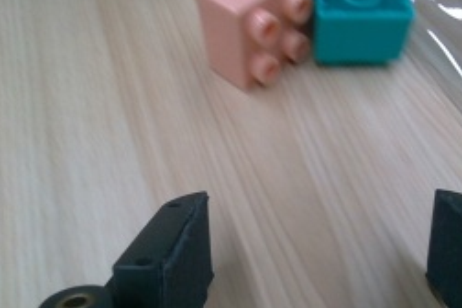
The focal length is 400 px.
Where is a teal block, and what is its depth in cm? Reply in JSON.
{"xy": [363, 11], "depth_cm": 13.6}
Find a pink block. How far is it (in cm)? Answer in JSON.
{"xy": [253, 2], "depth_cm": 11.7}
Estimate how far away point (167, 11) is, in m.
0.17
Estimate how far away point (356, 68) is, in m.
0.15
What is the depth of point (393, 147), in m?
0.13
